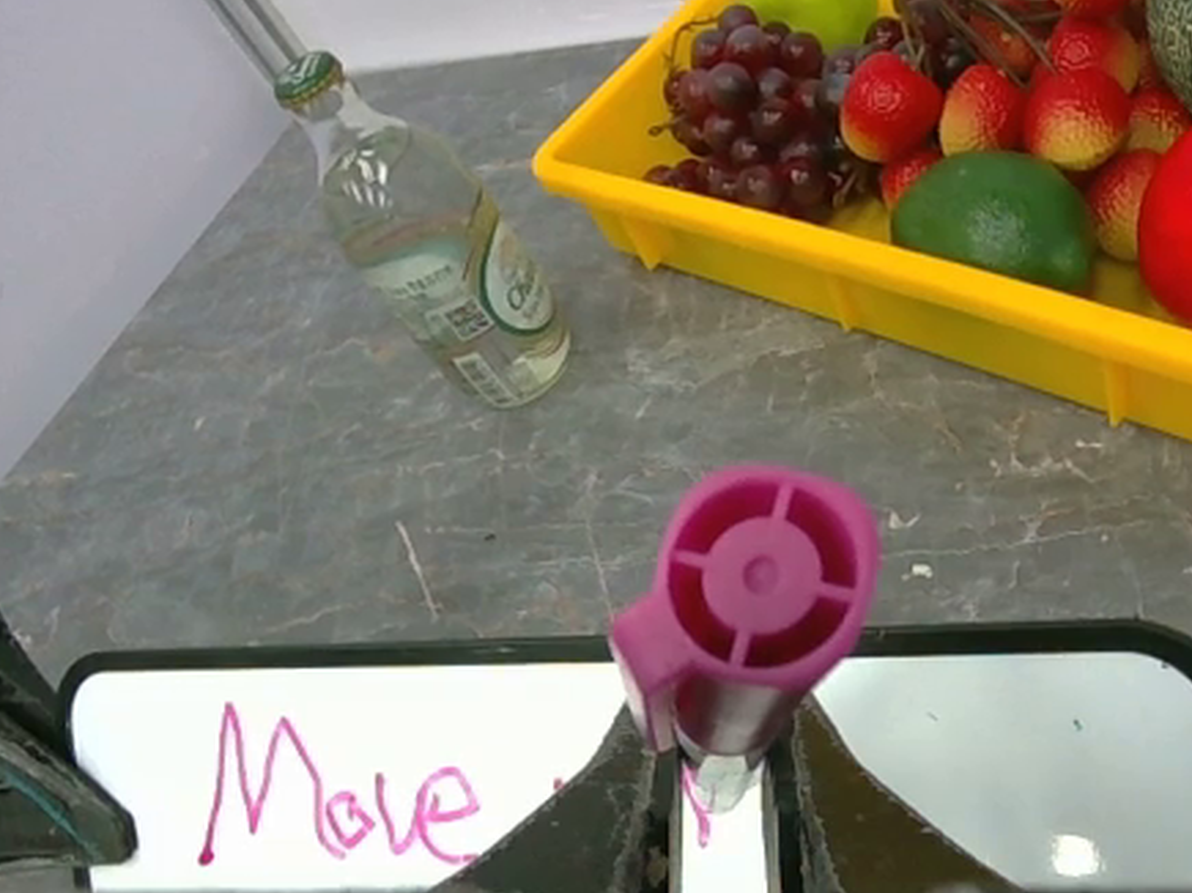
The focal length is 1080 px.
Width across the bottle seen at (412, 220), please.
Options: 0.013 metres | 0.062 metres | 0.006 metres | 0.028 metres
0.062 metres
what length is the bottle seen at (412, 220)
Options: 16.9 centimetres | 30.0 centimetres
16.9 centimetres
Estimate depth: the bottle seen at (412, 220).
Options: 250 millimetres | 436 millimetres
436 millimetres
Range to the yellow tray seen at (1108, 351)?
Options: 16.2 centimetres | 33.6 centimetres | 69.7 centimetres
33.6 centimetres
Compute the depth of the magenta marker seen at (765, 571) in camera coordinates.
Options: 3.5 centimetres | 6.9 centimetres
6.9 centimetres
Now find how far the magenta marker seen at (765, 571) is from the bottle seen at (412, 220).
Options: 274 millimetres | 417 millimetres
417 millimetres
